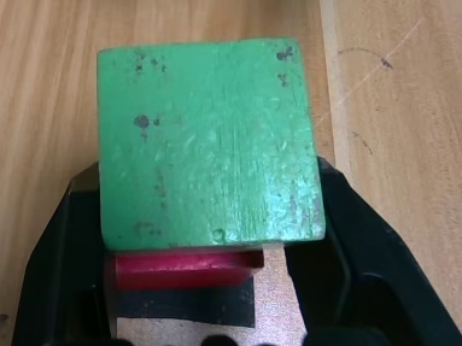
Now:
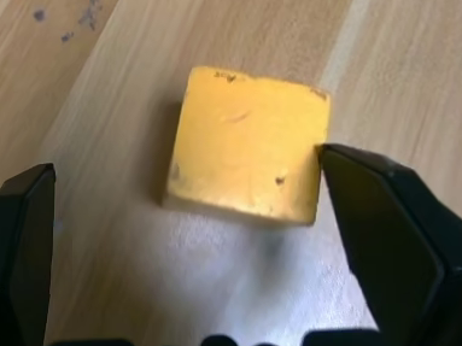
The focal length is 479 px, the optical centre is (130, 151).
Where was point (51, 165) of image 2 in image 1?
moved
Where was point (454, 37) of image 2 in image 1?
out of view
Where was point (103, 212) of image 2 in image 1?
out of view
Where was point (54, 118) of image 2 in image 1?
out of view
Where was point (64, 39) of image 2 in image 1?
out of view
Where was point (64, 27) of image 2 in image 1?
out of view
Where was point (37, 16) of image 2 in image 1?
out of view
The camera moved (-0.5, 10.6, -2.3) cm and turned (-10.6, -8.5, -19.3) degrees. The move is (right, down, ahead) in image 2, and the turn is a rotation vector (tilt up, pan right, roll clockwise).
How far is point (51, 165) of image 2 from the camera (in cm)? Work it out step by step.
Match in image 1: it moved, so can't triangulate
Depth by eye: about 12.4 cm
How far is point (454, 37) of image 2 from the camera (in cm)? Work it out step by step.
Match in image 1: out of view, so can't triangulate
Depth by eye: about 17.5 cm
